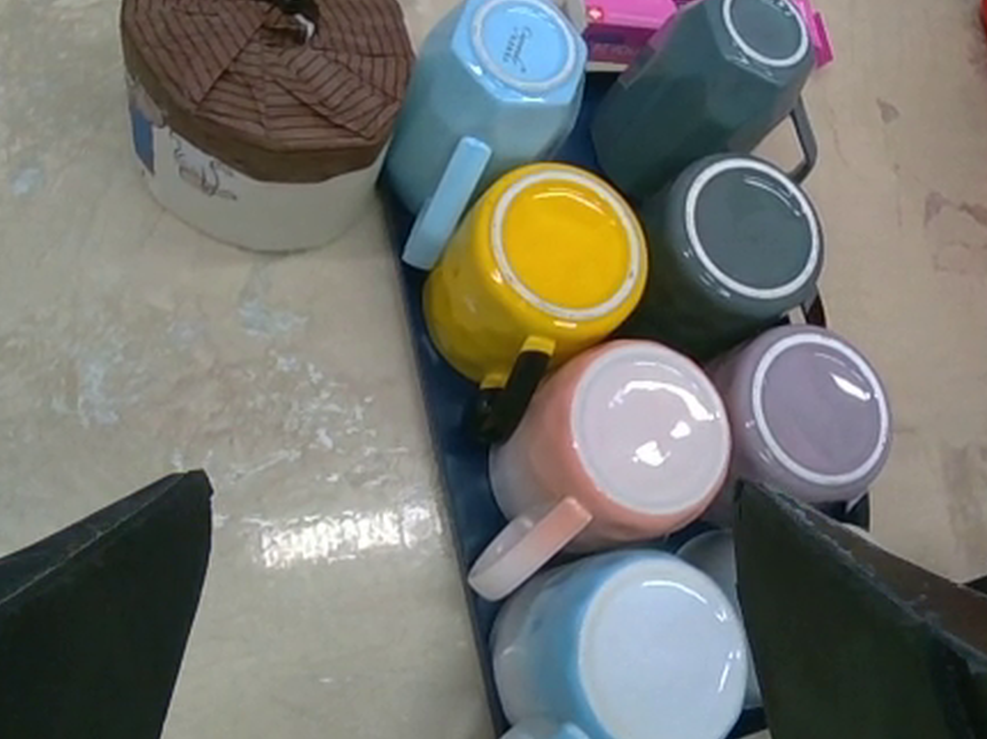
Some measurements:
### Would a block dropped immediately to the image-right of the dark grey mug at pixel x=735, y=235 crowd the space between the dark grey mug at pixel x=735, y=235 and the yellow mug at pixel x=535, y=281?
no

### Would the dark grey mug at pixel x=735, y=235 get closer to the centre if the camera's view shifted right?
yes

